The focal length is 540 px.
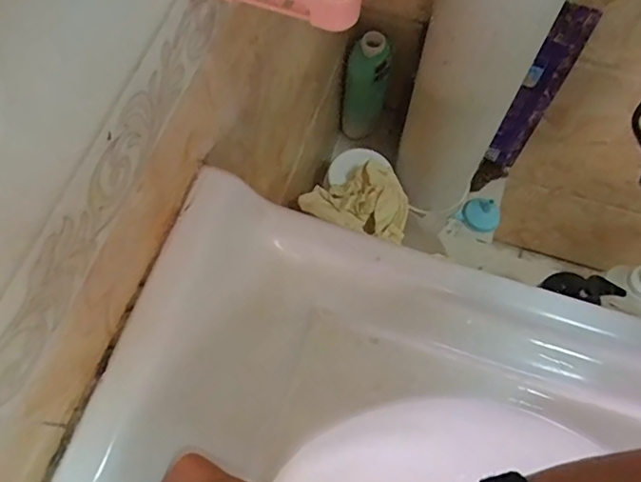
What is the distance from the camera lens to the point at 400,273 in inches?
14.57

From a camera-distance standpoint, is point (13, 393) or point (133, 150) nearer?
point (13, 393)

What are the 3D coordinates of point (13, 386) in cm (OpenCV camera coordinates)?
(-13.8, 6.5, 24.2)

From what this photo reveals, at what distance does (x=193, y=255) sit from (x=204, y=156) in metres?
0.071

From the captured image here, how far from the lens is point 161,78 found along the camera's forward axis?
285mm

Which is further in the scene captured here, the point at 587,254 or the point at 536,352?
the point at 587,254

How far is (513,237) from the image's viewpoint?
49.97 inches

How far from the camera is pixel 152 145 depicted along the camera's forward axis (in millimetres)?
299

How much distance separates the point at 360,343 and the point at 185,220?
14.7cm

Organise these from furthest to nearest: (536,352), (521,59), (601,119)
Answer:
(601,119), (521,59), (536,352)

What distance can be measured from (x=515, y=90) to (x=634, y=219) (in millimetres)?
615

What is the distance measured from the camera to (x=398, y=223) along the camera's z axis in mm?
692

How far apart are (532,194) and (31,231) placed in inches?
40.52

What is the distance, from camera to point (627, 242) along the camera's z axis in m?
1.123

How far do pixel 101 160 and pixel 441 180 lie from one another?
0.590 m

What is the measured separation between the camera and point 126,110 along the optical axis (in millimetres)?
264

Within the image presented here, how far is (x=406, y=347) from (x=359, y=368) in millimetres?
36

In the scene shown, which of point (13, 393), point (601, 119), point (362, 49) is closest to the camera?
point (13, 393)

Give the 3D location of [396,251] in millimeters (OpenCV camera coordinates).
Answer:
(51, 7, 367)

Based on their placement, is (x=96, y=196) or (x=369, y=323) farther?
(x=369, y=323)

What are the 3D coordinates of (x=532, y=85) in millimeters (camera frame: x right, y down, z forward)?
(297, -219, 759)

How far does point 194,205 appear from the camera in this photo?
0.355 meters

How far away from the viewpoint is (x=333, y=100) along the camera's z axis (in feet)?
2.580
